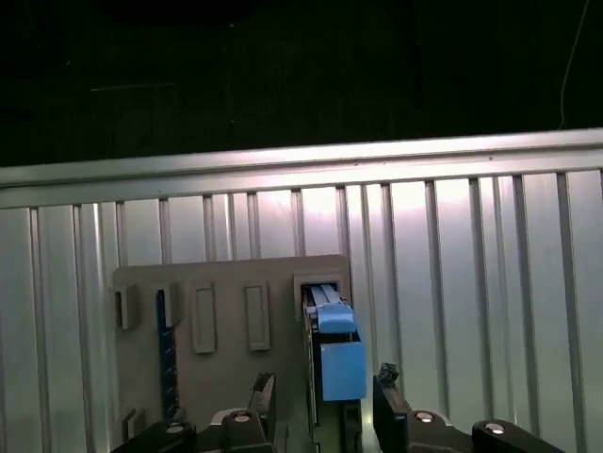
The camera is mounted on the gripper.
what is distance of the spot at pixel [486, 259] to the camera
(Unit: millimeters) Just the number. 332
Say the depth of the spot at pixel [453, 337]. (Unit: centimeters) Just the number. 33.1
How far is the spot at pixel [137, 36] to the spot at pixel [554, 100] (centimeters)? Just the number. 127.5
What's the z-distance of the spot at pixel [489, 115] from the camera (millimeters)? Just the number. 1113
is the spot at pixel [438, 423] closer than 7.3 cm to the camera no
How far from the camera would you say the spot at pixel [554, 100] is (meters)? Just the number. 1.126
